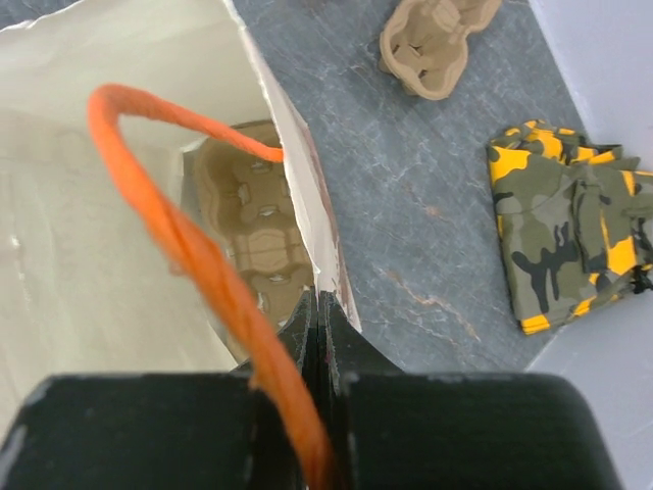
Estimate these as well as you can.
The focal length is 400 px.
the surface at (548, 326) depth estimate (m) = 0.535
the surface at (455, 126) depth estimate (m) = 0.521
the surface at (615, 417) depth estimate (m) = 0.471
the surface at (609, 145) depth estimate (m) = 0.620
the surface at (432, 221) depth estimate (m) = 0.500
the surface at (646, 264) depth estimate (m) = 0.601
